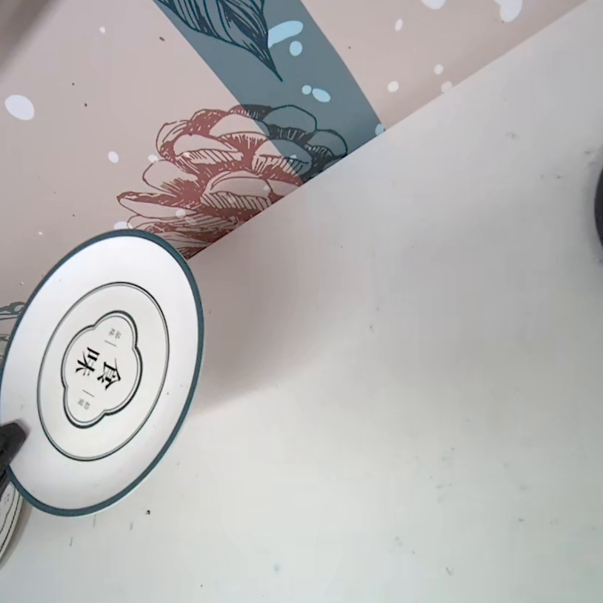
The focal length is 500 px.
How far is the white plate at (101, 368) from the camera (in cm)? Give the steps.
True span ~ 17.8 cm
Edges: (56, 513), (143, 233)
Apparent span = sqrt((143 - 56)**2 + (513 - 233)**2) = 293 px
Depth = focal length * true span / apparent span = 500 * 17.8 / 293 = 30.4 cm
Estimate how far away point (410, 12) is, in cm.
36.4
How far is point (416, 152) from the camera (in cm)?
38.9
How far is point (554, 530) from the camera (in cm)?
24.5
